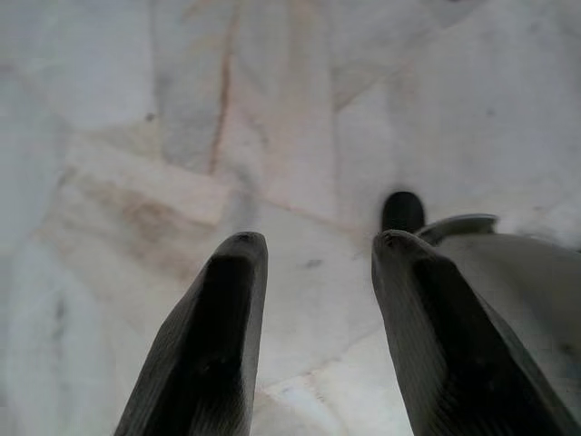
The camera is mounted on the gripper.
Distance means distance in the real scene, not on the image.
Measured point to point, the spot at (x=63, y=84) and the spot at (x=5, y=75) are 15.4 cm apart.
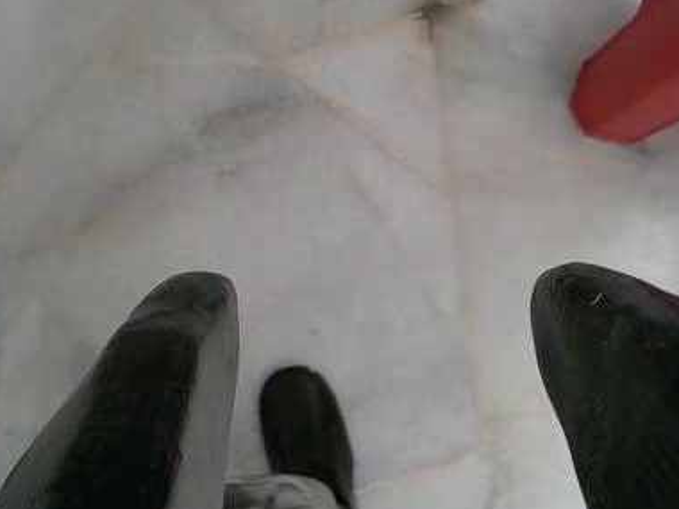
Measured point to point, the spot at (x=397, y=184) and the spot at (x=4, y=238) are 36.9 cm apart.
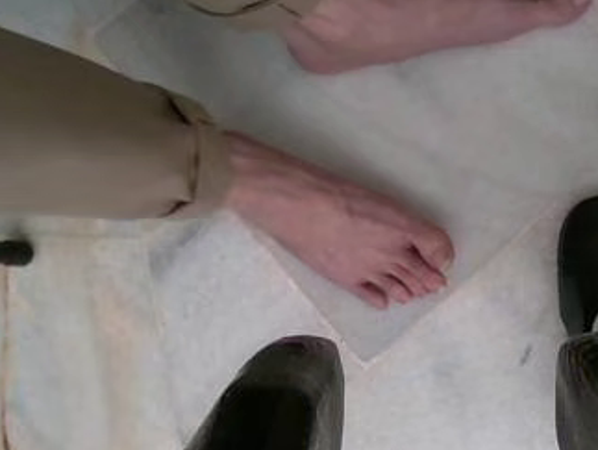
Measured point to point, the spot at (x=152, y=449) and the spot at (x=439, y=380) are 28.8 cm apart.
